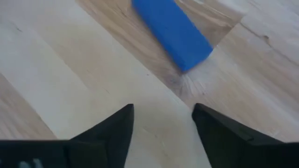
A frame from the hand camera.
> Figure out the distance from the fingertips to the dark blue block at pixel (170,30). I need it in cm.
5.6
